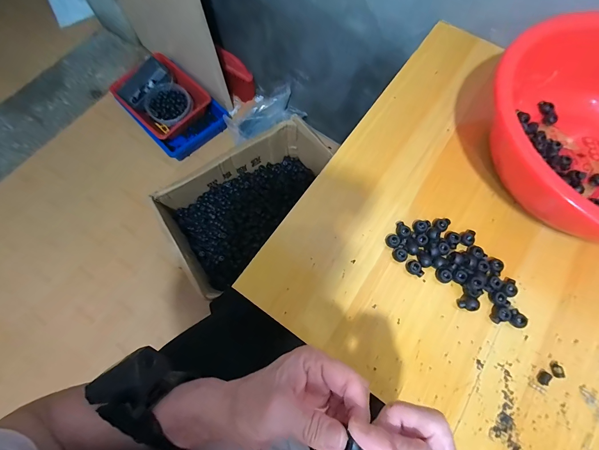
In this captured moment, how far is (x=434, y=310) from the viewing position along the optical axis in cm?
35.9

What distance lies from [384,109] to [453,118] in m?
0.109

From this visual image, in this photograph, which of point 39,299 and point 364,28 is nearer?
point 364,28

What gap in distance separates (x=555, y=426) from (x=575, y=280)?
0.176 m

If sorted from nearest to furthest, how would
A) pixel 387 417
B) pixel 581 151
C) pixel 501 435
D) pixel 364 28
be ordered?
pixel 387 417, pixel 501 435, pixel 581 151, pixel 364 28

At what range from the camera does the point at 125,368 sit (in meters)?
0.233

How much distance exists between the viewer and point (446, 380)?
0.333 meters

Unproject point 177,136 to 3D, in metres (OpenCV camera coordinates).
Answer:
(-0.407, -0.296, 0.964)

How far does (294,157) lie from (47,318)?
0.983 metres

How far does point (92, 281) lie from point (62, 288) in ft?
0.300

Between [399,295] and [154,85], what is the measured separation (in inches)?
41.36

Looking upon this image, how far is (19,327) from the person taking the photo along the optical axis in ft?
3.102

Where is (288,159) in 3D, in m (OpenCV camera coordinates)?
(-0.037, -0.213, 0.940)

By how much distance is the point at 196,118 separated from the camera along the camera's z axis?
38.39 inches

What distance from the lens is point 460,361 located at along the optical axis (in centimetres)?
33.9

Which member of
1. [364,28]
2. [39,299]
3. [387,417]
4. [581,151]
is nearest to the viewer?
[387,417]

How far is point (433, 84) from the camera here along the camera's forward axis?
0.482 m

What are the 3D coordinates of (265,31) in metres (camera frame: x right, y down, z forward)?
(-0.096, -0.547, 0.817)

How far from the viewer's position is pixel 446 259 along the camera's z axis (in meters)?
0.373

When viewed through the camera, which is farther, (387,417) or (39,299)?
(39,299)

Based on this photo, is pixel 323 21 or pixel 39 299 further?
pixel 39 299

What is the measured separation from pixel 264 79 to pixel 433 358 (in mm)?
939

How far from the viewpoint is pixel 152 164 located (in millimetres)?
924
